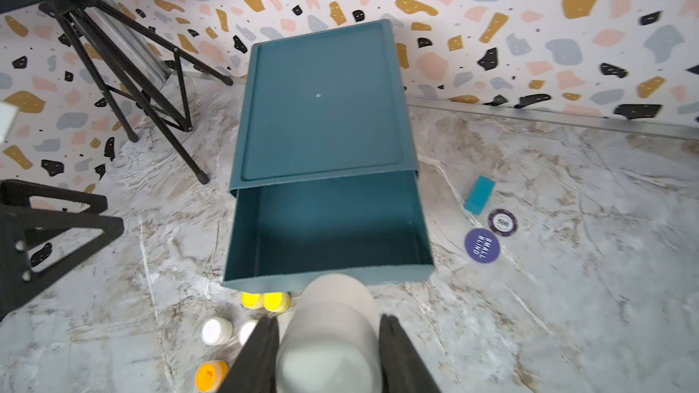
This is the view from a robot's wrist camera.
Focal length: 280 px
Query: What's the distance from my viewpoint to the tripod at [66, 9]? In cm, please.
Result: 37.9
Query: Tell me how far into the scene the purple disc at [482, 247] sits, measured from the camera. In cm, please.
Result: 42.2
Query: Looking at the picture, what's the actual width of the purple disc at [482, 247]? In cm, please.
Result: 4.8
